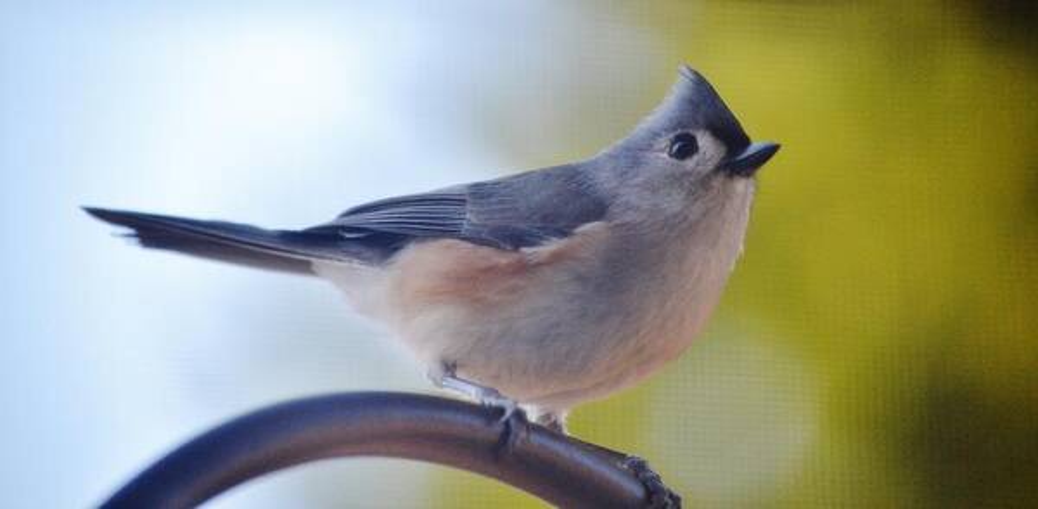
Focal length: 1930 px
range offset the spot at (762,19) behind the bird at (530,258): 136 mm
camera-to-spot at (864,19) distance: 536 mm
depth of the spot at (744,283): 499 mm
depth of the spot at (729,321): 496 mm
